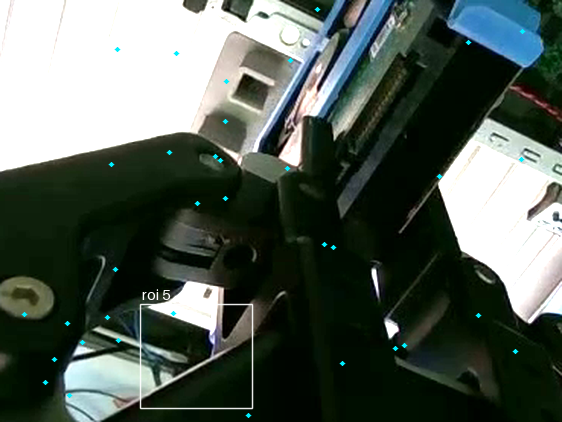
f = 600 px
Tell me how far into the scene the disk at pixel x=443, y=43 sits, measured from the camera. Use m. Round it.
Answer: 0.12
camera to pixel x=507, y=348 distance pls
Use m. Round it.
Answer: 0.09
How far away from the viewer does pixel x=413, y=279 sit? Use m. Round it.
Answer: 0.13
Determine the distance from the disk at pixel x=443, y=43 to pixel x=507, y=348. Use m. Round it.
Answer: 0.06
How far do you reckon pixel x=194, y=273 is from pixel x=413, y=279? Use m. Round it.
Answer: 0.05
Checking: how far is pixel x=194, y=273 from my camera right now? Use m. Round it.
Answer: 0.11
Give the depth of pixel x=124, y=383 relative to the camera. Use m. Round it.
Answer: 1.69
